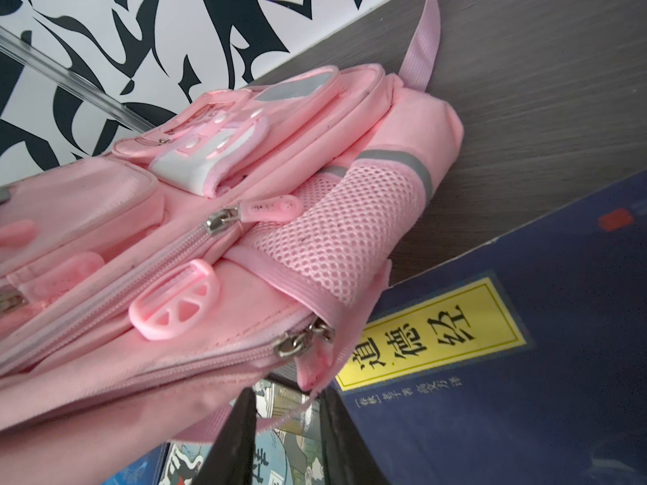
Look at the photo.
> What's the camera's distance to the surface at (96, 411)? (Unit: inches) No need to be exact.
approx. 3 in
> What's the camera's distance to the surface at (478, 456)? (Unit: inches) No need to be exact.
approx. 6 in
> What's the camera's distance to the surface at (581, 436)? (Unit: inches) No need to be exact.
approx. 5 in
